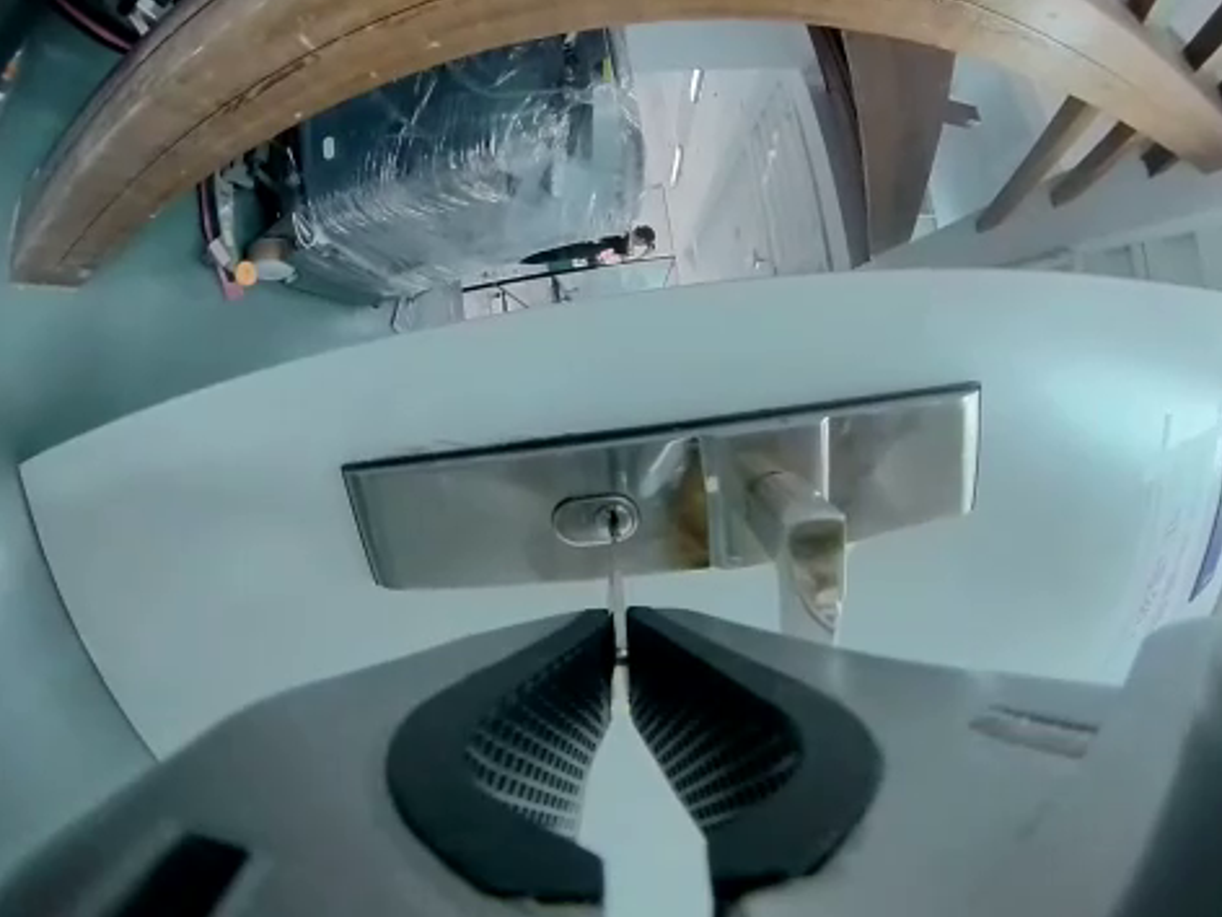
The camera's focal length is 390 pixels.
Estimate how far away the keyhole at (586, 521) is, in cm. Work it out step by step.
True size ≈ 3.6 cm
Edges: (552, 525), (637, 516)
Size in the image = √((637 − 552)² + (525 − 516)²) = 85 px
Distance = focal length × true size ÷ size in the image = 390 × 3.6 ÷ 85 = 16.5 cm
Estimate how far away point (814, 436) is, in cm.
15.5
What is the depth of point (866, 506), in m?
0.162
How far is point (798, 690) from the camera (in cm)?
6.1
